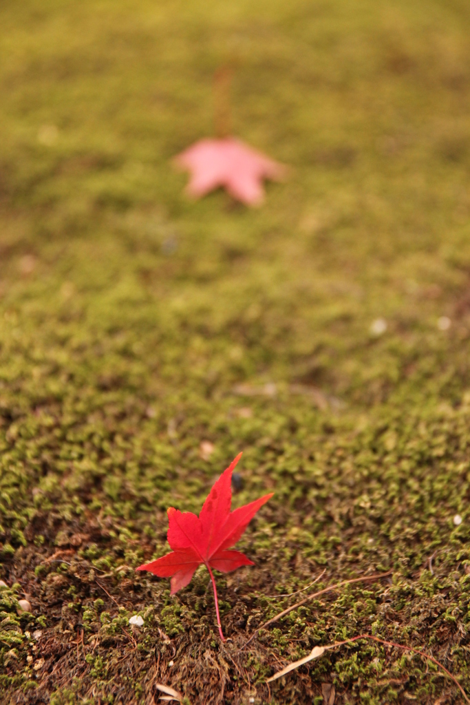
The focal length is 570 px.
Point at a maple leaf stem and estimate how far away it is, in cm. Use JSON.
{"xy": [216, 604], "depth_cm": 17.5}
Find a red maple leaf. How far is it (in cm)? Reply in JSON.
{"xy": [206, 537], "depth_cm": 17.6}
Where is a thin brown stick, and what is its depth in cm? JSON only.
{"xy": [314, 595], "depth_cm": 18.3}
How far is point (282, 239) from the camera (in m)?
0.304
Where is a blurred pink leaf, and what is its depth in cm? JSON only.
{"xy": [228, 169], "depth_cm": 32.1}
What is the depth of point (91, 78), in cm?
36.0
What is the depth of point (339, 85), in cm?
37.2
